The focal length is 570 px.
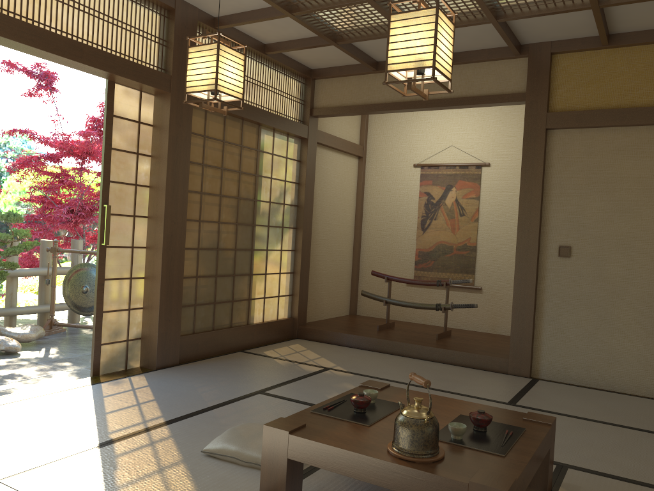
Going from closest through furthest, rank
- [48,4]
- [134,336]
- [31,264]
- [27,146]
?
1. [48,4]
2. [134,336]
3. [31,264]
4. [27,146]

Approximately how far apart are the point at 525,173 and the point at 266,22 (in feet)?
8.75

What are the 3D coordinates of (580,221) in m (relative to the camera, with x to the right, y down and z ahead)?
(2.21, -0.21, 4.93)

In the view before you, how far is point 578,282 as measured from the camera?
493 centimetres

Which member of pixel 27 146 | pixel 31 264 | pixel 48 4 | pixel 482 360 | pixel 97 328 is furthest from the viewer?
pixel 27 146

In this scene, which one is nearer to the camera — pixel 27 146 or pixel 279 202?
pixel 279 202

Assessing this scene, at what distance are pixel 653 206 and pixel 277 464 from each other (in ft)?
12.8

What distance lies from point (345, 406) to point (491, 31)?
3642 millimetres

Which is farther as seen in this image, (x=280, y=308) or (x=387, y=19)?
(x=280, y=308)

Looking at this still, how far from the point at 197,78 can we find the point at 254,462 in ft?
6.45

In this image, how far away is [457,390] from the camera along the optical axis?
4.45 meters

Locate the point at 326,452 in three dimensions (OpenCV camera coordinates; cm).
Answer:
(0, 81, 221)

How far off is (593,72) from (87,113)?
8705 millimetres

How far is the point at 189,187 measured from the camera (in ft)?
16.1

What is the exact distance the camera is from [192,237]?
4964 millimetres

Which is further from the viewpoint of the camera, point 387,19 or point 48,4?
point 387,19

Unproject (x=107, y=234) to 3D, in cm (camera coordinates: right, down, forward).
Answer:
(-165, -8, 426)

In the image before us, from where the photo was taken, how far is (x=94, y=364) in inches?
169

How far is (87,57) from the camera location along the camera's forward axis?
3.88 m

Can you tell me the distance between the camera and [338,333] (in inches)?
239

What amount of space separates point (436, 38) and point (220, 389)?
287cm

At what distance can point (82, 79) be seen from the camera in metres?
10.3

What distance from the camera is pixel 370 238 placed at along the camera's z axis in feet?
24.5
